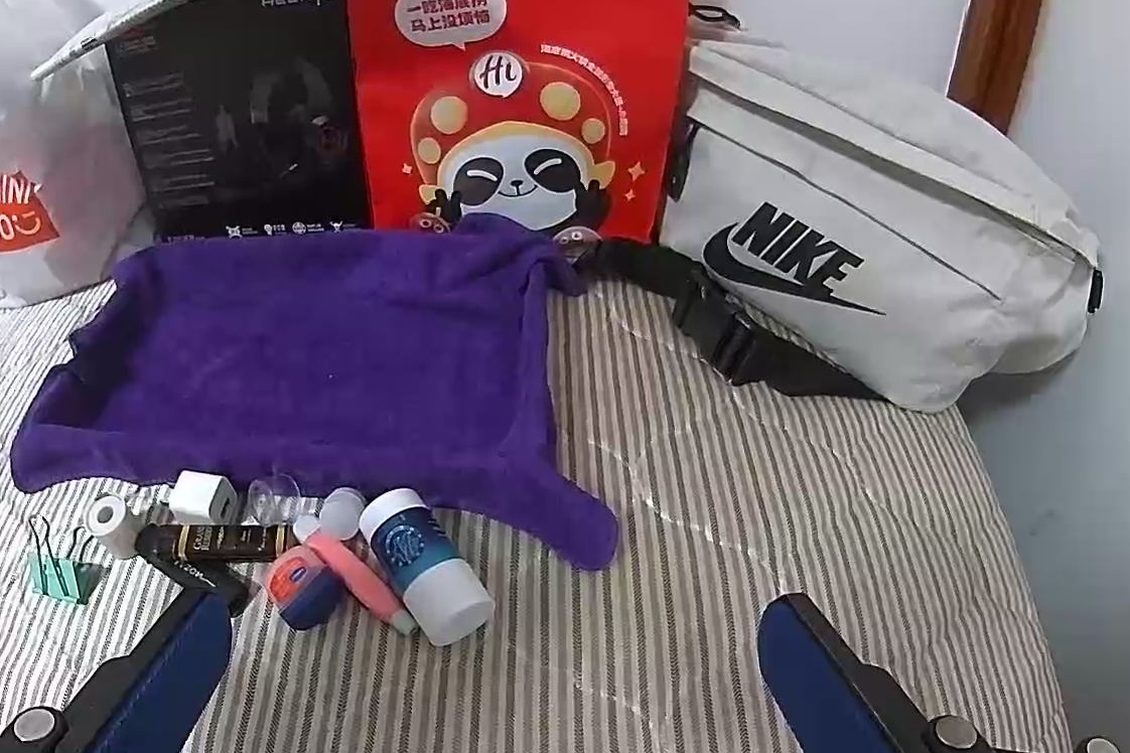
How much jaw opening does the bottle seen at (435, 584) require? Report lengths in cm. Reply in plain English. To grasp the bottle seen at (435, 584), the gripper must open about 3.4 centimeters.
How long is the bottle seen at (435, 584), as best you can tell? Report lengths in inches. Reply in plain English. The actual length of the bottle seen at (435, 584) is close to 3.2 inches.
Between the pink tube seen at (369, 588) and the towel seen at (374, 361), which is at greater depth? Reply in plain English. Looking at the pink tube seen at (369, 588) and the towel seen at (374, 361), the one further back is the towel.
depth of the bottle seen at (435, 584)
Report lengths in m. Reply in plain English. From the lens, the bottle seen at (435, 584) is about 0.277 meters away.
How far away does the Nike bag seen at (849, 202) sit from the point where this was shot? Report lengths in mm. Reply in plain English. The Nike bag seen at (849, 202) appears at a camera distance of 339 millimeters.
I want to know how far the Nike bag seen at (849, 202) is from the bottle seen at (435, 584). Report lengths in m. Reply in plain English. Between the Nike bag seen at (849, 202) and the bottle seen at (435, 584), the distance is 0.343 meters.
